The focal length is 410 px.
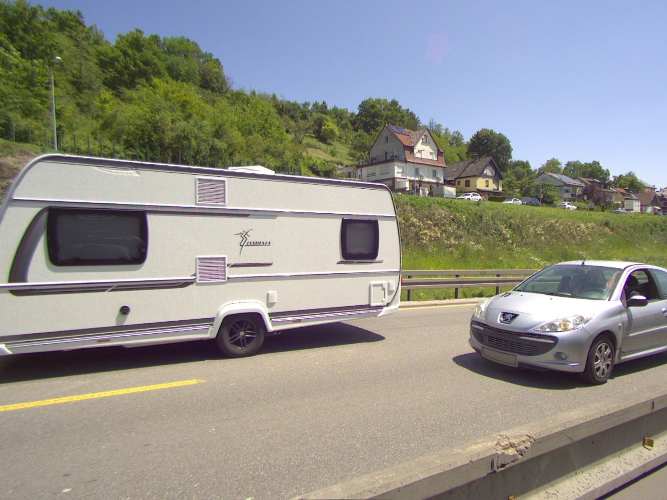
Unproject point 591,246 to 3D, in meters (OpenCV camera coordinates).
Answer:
(27.87, -0.38, 43.56)

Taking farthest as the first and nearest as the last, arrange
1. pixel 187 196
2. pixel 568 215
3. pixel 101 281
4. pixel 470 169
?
pixel 470 169 > pixel 568 215 > pixel 187 196 > pixel 101 281

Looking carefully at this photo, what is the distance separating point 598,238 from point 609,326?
165 feet

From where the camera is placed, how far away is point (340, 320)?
6.47 meters

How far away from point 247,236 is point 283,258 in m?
0.62

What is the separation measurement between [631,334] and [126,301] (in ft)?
20.8

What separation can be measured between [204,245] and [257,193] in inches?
39.2

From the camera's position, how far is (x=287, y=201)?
605 centimetres

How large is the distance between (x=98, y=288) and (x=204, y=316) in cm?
127

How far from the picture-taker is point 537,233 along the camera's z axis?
39.4 metres

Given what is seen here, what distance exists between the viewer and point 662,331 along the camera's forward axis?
5704mm

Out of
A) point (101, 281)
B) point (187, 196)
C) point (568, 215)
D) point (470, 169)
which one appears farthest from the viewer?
point (470, 169)

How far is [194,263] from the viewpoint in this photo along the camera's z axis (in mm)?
5395

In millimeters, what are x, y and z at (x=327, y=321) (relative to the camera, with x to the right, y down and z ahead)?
(-98, 1074, 6420)

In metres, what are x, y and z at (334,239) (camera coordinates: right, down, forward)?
(0.02, -0.15, 6.42)

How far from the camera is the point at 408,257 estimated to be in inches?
283

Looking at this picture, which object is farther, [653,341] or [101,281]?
[653,341]

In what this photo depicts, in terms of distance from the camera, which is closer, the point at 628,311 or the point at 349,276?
the point at 628,311

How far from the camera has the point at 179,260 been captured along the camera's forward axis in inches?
210

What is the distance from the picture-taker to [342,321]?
6571mm

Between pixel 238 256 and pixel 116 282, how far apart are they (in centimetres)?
151

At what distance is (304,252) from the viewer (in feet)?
20.3

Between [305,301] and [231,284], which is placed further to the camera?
[305,301]
